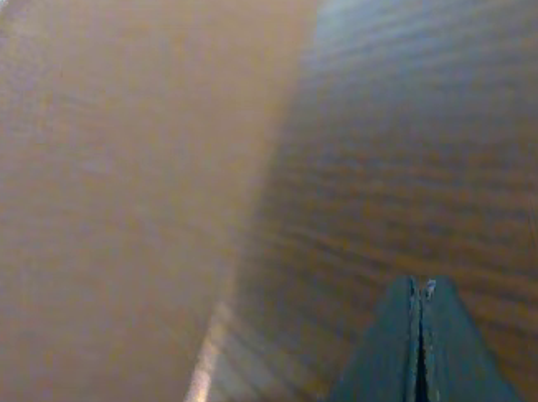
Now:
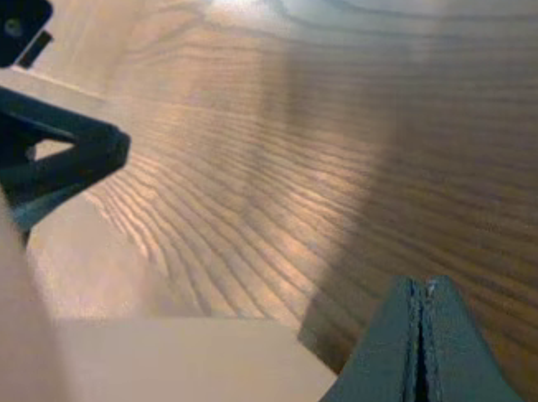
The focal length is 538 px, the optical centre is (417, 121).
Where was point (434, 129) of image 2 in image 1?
[298, 102]
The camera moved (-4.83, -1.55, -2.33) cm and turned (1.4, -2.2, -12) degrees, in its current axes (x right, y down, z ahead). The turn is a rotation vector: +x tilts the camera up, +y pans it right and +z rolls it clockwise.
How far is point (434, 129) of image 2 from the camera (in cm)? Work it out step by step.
Match in image 1: (298, 102)
Lens distortion: small
Without the rotation = (298, 102) rotated by (-1.4, 2.2, 12) degrees = (325, 93)
Parallax in x = 325 - 434 = -109 px
Pixels from centre = 325 - 417 = -92 px
Depth = (focal length × move right - pixels from centre × move ahead) / parallax = (538 × (-4.83) - (-92) × (-2.33)) / (-109) = (-2598.54 - 214.36) / (-109) = -2812.9 / (-109) = 25.8 cm
